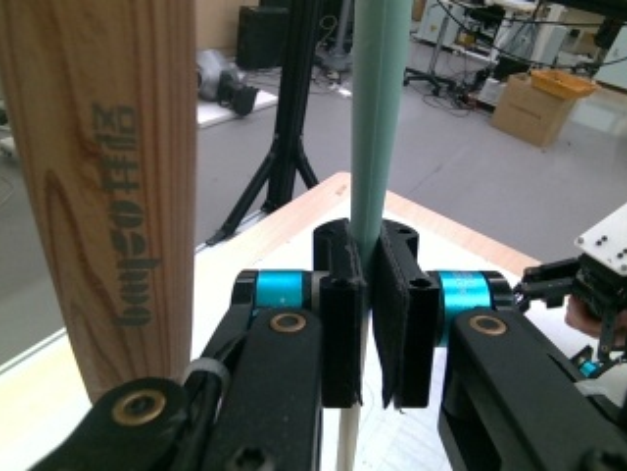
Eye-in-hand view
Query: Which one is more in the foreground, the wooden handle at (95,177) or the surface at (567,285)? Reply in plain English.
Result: I'd say the wooden handle at (95,177).
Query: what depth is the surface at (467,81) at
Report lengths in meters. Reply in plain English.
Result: 3.54 metres, roughly.
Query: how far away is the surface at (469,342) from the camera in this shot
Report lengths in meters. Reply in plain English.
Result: Estimated at 0.06 metres.
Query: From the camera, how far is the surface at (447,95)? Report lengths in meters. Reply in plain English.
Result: Roughly 3.48 metres from the viewpoint.
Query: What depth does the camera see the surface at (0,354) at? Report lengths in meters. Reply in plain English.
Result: It's 1.07 metres away.
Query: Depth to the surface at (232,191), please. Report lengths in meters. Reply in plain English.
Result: 1.85 metres from the camera.
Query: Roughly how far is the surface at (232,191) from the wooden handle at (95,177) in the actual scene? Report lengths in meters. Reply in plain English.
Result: Straight line: 1.83 metres.
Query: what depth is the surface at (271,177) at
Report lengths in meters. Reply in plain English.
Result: Depth: 1.63 metres.
